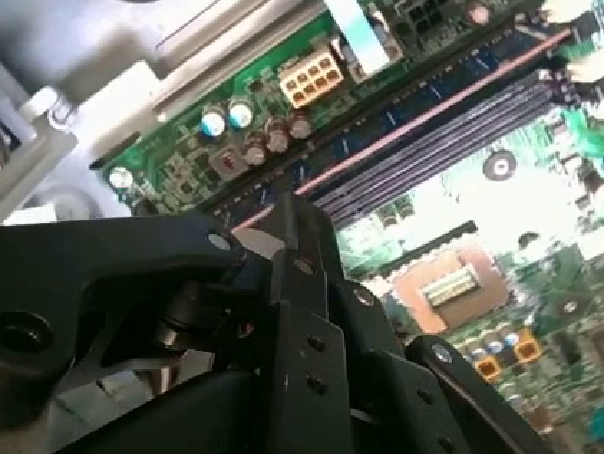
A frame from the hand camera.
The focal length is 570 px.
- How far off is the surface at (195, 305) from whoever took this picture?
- 10.6 centimetres.
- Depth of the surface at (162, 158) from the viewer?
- 20.4 centimetres.
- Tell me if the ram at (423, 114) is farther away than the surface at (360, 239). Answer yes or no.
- No.
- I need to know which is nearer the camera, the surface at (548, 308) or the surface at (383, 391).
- The surface at (383, 391).
